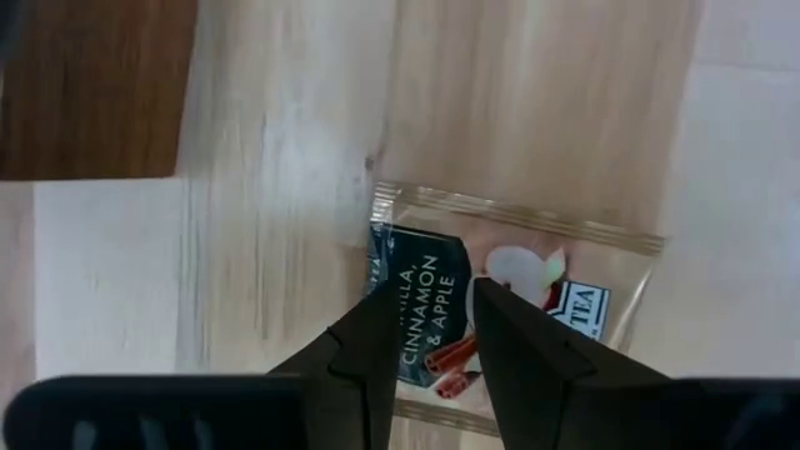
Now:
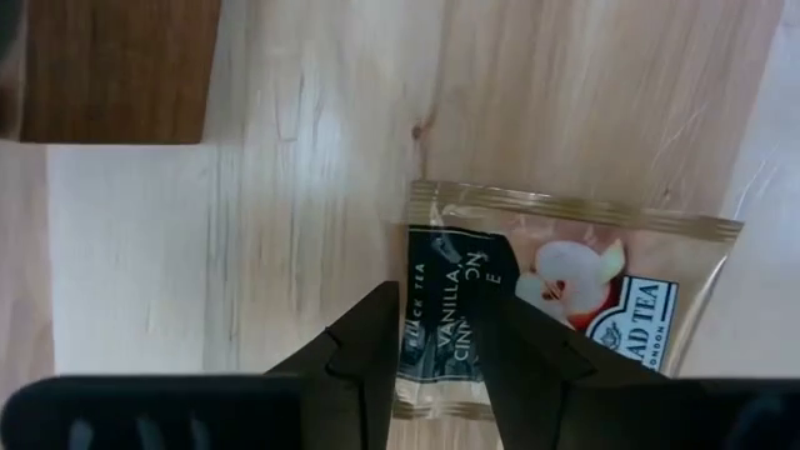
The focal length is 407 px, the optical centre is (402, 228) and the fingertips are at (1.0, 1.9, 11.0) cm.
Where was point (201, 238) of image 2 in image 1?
[174, 261]
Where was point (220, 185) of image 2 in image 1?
[191, 213]
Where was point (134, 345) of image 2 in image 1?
[111, 360]
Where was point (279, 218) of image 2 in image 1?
[245, 243]
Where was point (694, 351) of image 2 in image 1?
[633, 352]
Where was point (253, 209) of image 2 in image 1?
[221, 235]
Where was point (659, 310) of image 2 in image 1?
[593, 314]
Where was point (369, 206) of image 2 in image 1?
[327, 230]
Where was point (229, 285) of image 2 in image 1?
[200, 305]
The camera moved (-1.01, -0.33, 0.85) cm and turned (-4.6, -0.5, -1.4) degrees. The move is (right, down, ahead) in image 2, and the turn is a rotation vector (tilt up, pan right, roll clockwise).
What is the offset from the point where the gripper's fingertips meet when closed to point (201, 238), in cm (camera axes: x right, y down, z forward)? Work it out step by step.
In image 1: (174, 261)
Lens distortion: small
With the camera's turn undone = (174, 261) rotated by (4.6, 0.5, 1.4) degrees = (179, 223)
Shift in x = 179 - 201 = -22 px
Pixels from centre = 179 - 402 = -223 px
Depth = (focal length * move right - pixels from centre * move ahead) / shift = (407 * (-1.01) - (-223) * 0.85) / (-22) = (-411.07 - (-189.55)) / (-22) = -221.52 / (-22) = 10.1 cm
Right of the camera = (x - centre x) * depth / focal length = (201 - 402) * 10.1 / 407 = -5.0 cm
Down from the camera = (y - centre y) * depth / focal length = (238 - 228) * 10.1 / 407 = 0.2 cm
Offset = (right, down, depth) - fingertips = (-5.0, 0.2, 10.1) - (1.0, 1.9, 11.0) = (-6.0, -1.7, -0.9) cm
If I closed now, would that point be between the fingertips? no
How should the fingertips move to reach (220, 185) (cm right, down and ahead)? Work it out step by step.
In image 1: (191, 213)
Lens distortion: small
With the camera's turn undone = (191, 213) rotated by (4.6, 0.5, 1.4) degrees = (195, 175)
Shift in x = 195 - 220 = -25 px
Pixels from centre = 195 - 402 = -207 px
Depth = (focal length * move right - pixels from centre * move ahead) / shift = (407 * (-1.01) - (-207) * 0.85) / (-25) = (-411.07 - (-175.95)) / (-25) = -235.12 / (-25) = 9.4 cm
Right of the camera = (x - centre x) * depth / focal length = (220 - 402) * 9.4 / 407 = -4.2 cm
Down from the camera = (y - centre y) * depth / focal length = (185 - 228) * 9.4 / 407 = -1.0 cm
Offset = (right, down, depth) - fingertips = (-4.2, -1.0, 9.4) - (1.0, 1.9, 11.0) = (-5.2, -2.9, -1.6) cm
If I closed now, would that point be between the fingertips? no
